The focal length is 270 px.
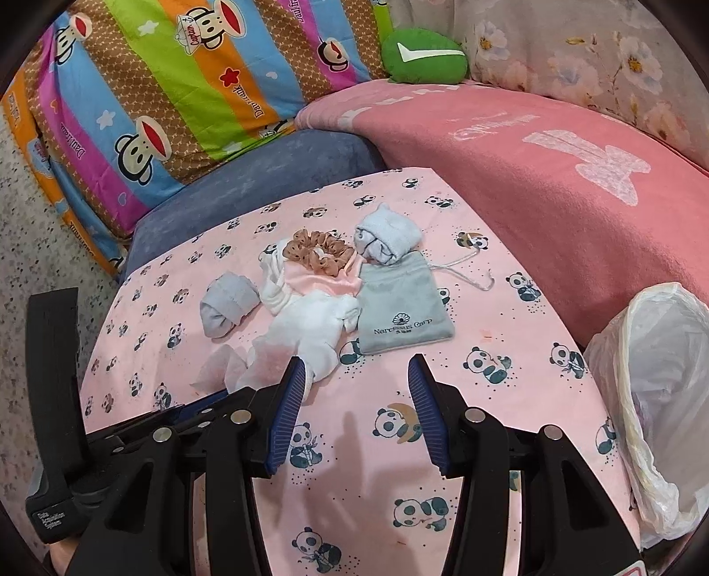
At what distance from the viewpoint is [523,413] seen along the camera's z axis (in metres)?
0.152

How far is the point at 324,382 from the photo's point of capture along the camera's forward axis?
20.6cm

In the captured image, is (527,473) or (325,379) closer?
(527,473)

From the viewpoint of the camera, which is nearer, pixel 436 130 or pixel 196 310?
pixel 196 310

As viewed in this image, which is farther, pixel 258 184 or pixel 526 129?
pixel 258 184

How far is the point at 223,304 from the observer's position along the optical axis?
0.788ft

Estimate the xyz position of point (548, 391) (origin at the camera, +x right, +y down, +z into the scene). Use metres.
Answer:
(0.139, 0.067, 0.154)

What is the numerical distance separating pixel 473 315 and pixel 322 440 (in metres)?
0.153

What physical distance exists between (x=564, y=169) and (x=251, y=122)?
2.903 ft

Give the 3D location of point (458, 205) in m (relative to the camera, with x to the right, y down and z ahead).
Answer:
(0.129, -0.116, 0.316)

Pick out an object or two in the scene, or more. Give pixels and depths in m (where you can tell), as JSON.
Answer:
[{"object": "white bag", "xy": [656, 390]}, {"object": "striped cushion", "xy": [155, 89]}, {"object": "pink-covered sofa", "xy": [532, 155], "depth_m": 0.289}]

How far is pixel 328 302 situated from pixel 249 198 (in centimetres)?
44.9

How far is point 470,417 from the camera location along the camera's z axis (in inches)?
2.96

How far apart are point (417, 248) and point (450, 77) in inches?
39.19

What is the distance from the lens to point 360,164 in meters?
0.640

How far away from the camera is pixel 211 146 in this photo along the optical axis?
70.7cm

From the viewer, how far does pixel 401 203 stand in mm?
343

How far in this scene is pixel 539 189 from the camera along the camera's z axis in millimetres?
283
